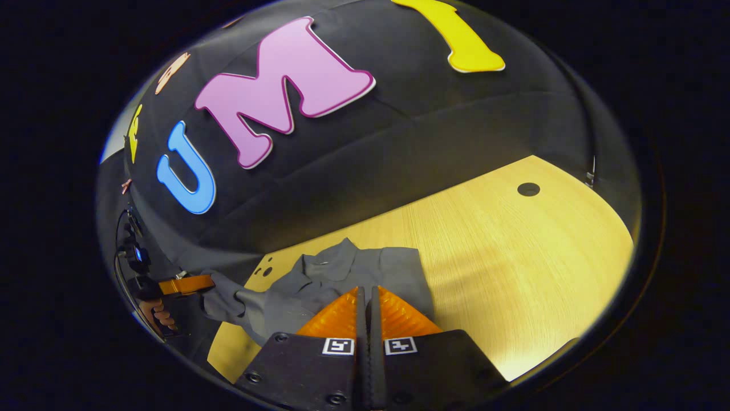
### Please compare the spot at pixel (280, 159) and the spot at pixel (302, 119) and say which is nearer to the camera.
The closer one is the spot at pixel (302, 119).

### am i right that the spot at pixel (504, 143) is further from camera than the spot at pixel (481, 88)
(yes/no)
Yes

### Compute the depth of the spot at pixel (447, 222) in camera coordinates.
The depth is 0.365 meters.

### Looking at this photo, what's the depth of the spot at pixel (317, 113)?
0.294 meters or so.

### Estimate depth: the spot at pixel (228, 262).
The spot at pixel (228, 262) sits about 0.666 meters away.

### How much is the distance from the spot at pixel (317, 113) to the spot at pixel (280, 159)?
It's about 0.145 meters.

